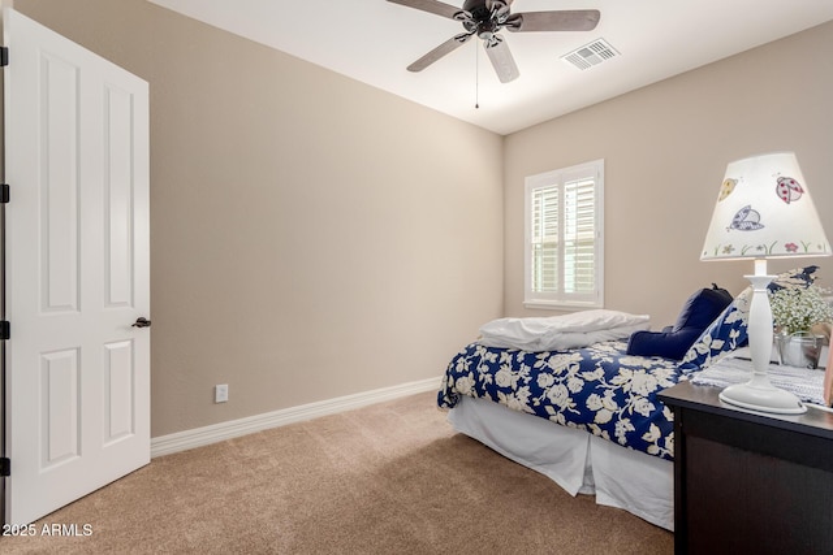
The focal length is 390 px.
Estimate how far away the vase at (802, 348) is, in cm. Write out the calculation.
Endpoints: (775, 341), (823, 341)
True span ≈ 19.6 cm
Span in the image = 823 − 775 = 48 px
Distance from the camera = focal length × true span ÷ span in the image = 390 × 19.6 ÷ 48 = 159.3 cm
